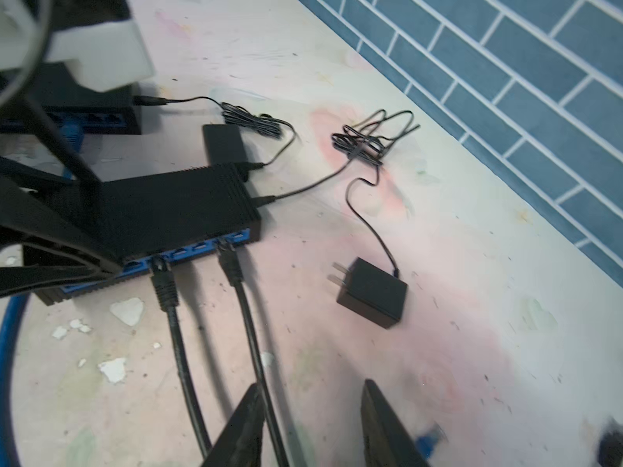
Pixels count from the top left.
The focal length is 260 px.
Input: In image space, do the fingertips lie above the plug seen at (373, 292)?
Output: no
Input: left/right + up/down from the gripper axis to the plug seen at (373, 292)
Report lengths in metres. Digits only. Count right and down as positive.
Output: (+0.054, +0.039)
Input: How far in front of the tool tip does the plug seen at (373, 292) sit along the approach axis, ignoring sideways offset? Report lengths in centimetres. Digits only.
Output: 10.9
